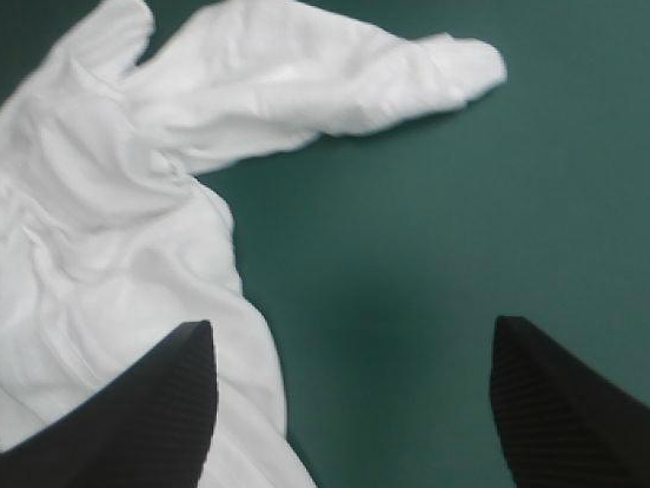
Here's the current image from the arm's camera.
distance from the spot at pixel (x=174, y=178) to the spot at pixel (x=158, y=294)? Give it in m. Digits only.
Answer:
0.07
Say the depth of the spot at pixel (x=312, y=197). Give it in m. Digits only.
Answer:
0.33
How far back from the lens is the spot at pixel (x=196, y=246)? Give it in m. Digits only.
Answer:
0.33
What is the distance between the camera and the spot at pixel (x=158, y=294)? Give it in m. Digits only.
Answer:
0.33
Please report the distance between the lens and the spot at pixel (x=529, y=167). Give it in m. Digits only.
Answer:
0.32
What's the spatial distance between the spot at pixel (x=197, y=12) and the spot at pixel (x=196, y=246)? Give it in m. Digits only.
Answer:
0.14
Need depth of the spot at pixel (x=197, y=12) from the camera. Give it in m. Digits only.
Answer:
0.35
